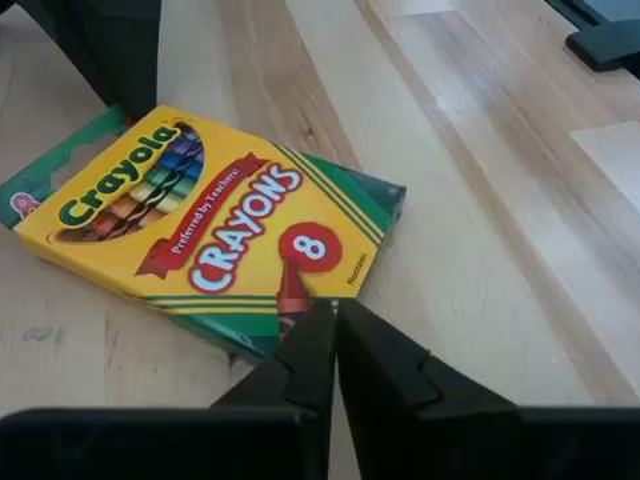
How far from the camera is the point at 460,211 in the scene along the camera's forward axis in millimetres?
141

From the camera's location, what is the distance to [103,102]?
15.8 centimetres

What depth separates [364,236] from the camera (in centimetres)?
12.8

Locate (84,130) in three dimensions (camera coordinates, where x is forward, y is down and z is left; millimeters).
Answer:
(153, -40, 86)

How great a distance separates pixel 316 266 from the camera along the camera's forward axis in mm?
122

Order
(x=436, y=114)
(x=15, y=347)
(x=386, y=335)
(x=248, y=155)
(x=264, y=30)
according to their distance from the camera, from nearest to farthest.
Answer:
(x=386, y=335) → (x=15, y=347) → (x=248, y=155) → (x=436, y=114) → (x=264, y=30)

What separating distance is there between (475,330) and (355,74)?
0.378ft

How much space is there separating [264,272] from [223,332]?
2.0 centimetres

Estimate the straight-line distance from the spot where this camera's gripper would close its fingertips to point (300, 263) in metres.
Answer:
0.021

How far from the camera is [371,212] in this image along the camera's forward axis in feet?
0.439

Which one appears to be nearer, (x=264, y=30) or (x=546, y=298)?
(x=546, y=298)

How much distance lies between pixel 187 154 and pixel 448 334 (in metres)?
0.099

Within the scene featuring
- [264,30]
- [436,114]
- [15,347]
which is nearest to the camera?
[15,347]

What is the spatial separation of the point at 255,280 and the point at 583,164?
12.3 cm

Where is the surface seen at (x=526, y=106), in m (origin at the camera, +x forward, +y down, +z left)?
(0.172, -0.052, -0.080)

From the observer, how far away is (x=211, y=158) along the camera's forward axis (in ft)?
0.469

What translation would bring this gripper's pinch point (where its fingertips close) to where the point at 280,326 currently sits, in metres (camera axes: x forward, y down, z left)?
(0.001, 0.002, 0.015)

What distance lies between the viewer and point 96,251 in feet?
0.391

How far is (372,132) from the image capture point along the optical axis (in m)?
0.160

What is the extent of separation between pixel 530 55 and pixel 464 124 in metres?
0.060

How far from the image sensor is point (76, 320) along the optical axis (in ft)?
0.368

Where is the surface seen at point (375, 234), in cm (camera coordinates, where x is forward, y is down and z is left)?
(12.9, -0.2, -1.6)

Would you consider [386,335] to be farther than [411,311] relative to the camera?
No

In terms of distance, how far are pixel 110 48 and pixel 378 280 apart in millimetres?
122

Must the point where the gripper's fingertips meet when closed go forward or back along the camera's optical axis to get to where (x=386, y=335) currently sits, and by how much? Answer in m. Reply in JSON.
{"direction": "back", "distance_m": 0.025}

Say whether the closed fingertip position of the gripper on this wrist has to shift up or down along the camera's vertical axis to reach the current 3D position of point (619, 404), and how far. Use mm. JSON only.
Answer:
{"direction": "down", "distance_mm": 20}

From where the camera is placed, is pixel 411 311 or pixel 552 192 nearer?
pixel 411 311
